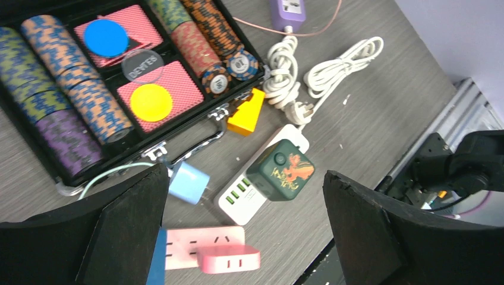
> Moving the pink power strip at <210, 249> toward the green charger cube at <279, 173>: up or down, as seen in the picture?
Up
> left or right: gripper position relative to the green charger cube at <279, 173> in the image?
Left
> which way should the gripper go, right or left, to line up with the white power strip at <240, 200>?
Left
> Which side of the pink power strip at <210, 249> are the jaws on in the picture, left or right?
Right
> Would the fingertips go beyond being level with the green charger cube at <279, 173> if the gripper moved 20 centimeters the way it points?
Yep
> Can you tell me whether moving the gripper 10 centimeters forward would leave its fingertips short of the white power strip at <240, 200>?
Nope
